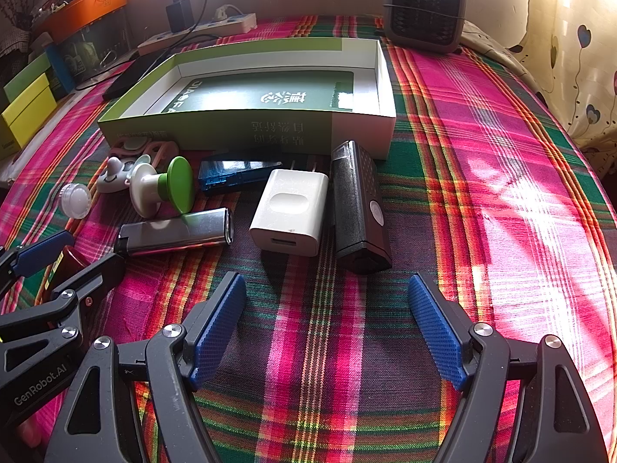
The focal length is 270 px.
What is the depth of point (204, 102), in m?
0.223
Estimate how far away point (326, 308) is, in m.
0.115
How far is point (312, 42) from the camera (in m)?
0.237
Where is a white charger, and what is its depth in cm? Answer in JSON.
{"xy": [290, 213], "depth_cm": 12.3}
